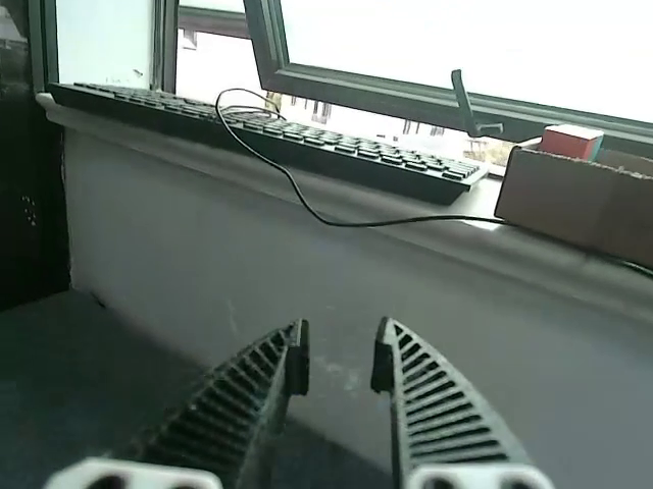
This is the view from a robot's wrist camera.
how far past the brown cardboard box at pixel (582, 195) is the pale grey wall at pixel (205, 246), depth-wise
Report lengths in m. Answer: 0.219
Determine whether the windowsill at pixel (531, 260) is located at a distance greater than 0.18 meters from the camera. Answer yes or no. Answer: Yes
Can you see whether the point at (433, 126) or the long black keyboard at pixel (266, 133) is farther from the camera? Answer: point at (433, 126)
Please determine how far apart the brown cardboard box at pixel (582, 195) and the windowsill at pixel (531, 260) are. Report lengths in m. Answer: 0.049
